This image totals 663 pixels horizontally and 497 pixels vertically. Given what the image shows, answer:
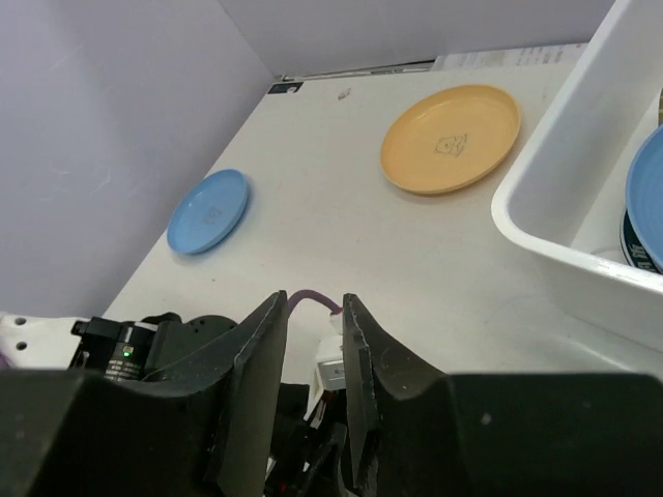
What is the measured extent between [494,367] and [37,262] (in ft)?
2.654

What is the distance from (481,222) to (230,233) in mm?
447

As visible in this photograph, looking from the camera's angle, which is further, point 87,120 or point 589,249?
point 87,120

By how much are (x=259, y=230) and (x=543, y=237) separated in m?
0.474

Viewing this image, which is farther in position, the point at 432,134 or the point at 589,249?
the point at 432,134

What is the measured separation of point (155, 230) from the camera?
90.6cm

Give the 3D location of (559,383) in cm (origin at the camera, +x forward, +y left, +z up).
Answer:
(3.3, -1.9, -1.1)

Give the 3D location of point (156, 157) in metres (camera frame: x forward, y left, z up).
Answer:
(0.870, 0.377, 0.209)

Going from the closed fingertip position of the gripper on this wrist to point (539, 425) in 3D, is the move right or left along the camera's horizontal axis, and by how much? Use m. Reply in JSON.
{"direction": "right", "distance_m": 0.022}

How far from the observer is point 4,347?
0.302m

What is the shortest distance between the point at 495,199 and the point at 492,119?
1.038ft

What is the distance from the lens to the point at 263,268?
64.9cm

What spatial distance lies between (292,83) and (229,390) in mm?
971

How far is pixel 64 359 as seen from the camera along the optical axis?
311mm

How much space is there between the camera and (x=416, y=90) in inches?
27.35

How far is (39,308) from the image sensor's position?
0.781 meters

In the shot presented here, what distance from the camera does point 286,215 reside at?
691 millimetres

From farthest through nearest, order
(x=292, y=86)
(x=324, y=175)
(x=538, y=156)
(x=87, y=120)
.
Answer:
(x=292, y=86) > (x=87, y=120) > (x=324, y=175) > (x=538, y=156)

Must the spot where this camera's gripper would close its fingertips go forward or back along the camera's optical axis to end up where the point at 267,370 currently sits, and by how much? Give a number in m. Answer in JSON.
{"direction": "back", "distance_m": 0.044}

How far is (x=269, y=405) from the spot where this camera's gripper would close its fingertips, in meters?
0.047

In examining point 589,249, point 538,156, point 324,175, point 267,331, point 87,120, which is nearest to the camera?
point 267,331

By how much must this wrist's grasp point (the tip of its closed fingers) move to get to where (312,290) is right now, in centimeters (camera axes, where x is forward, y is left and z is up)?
(42.2, 2.1, -3.4)

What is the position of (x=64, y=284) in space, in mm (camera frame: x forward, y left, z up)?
(801, 533, -59)

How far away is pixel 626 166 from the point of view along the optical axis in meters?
0.424

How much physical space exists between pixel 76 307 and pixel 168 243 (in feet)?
0.799

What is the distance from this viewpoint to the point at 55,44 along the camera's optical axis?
0.701m

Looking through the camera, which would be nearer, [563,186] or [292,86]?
[563,186]
